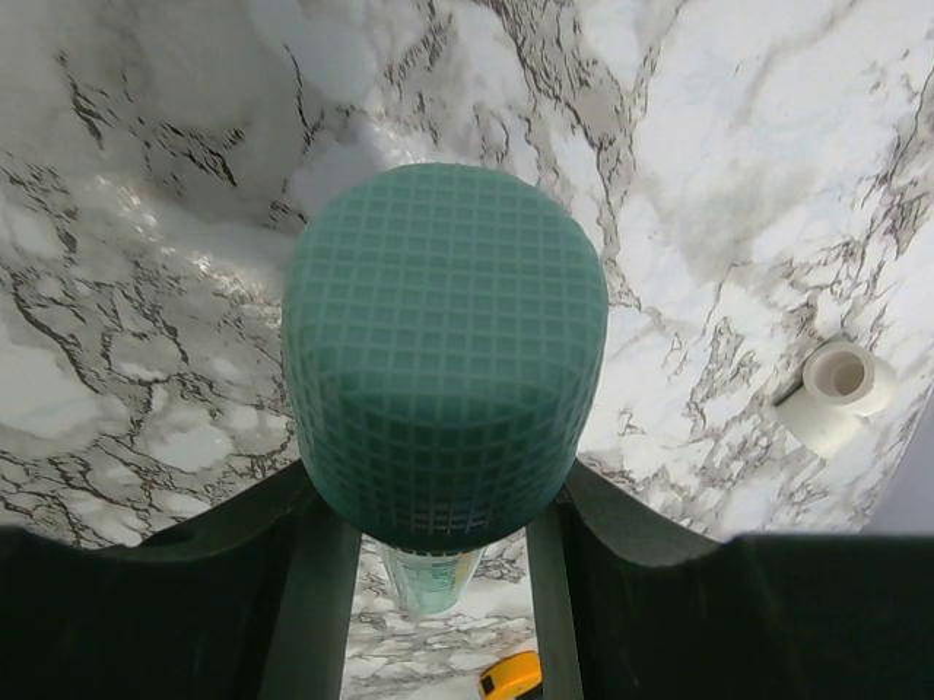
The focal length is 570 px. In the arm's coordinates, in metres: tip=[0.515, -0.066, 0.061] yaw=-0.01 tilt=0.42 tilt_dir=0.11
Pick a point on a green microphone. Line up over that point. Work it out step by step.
Green microphone: at (445, 298)
Spot straight below the gripper: (396, 332)
Offset right in the image: about -0.010 m (measured in the arm's xy plane; from this camera angle, the point appears right of the landing spot)
Offset up in the image: about 0.072 m
Image right, in the arm's axes = (cos(yaw), sin(yaw)) = (cos(-0.01), sin(-0.01)) = (1.000, -0.010)
Image up, in the arm's axes = (-sin(yaw), cos(yaw)) = (0.010, 1.000)
Move = offset right * image right + offset up * image up = -0.010 * (1.000, -0.010) + 0.072 * (0.010, 1.000) = (-0.009, 0.072) m
Target = tip + move = (0.515, -0.066) + (-0.009, 0.072) = (0.506, 0.006) m
Distance to move = sqrt((-0.009)^2 + 0.072^2) = 0.073 m
Lined up before moving (within 0.02 m)? 0.073 >= 0.02, so no
